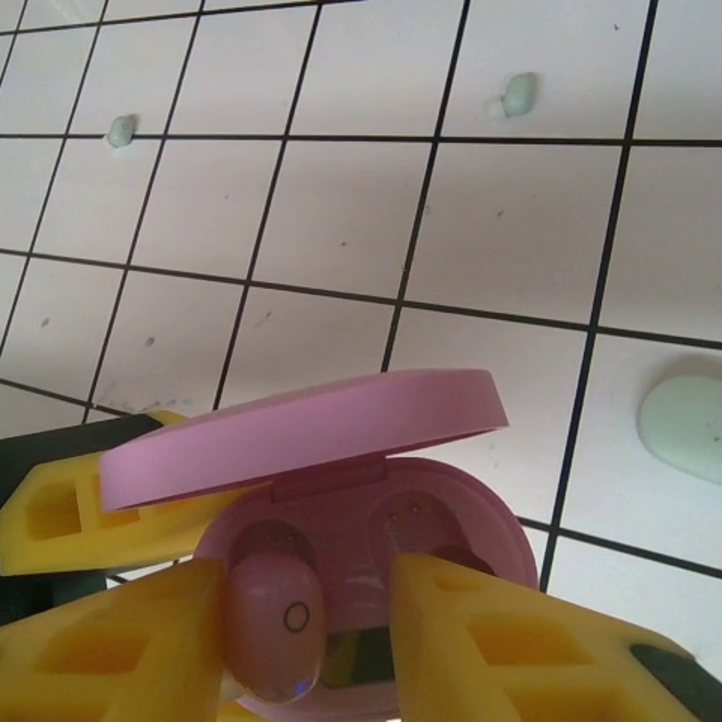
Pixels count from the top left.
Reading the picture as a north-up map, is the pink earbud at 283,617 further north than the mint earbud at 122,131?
No.
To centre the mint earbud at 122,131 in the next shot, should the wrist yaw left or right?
Left.
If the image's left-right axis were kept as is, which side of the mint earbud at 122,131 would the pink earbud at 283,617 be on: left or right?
Right.
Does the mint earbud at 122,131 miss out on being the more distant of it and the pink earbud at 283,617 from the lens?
No.
